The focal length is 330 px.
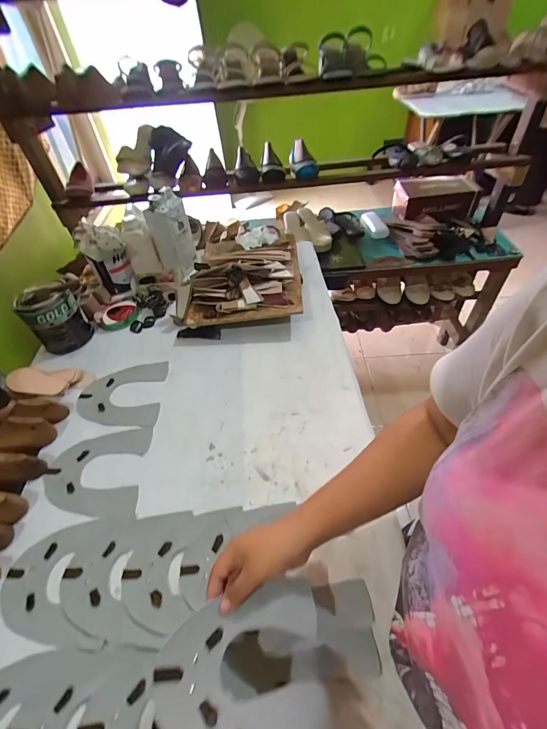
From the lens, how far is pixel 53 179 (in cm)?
107.5

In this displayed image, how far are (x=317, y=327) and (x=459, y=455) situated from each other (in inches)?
22.01

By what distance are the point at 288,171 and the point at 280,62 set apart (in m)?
0.282

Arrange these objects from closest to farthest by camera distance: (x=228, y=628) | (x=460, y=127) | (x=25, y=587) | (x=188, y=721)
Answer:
1. (x=188, y=721)
2. (x=228, y=628)
3. (x=25, y=587)
4. (x=460, y=127)

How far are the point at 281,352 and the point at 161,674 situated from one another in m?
0.523

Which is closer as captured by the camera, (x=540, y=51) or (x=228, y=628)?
(x=228, y=628)

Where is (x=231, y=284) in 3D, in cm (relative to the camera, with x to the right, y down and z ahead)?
(-9.5, -18.0, 75.4)

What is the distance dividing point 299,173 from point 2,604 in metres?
1.205

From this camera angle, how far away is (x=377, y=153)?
44.36 inches

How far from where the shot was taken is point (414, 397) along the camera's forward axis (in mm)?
1537

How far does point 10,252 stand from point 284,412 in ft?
5.401

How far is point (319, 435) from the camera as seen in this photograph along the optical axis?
0.566 metres

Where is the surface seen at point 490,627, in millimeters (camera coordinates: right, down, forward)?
(109, 133, 168)

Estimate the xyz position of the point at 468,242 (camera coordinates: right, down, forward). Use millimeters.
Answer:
(687, -432, 1179)

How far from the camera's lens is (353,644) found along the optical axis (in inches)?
14.76

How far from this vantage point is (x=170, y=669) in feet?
1.008

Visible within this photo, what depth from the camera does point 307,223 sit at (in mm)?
1198

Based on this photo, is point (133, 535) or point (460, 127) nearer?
point (133, 535)

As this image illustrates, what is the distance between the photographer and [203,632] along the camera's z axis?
1.095 ft

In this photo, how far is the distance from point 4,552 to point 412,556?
548 millimetres

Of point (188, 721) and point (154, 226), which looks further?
point (154, 226)

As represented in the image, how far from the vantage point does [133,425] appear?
0.606 m

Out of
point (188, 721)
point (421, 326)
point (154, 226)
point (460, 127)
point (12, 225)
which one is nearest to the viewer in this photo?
point (188, 721)
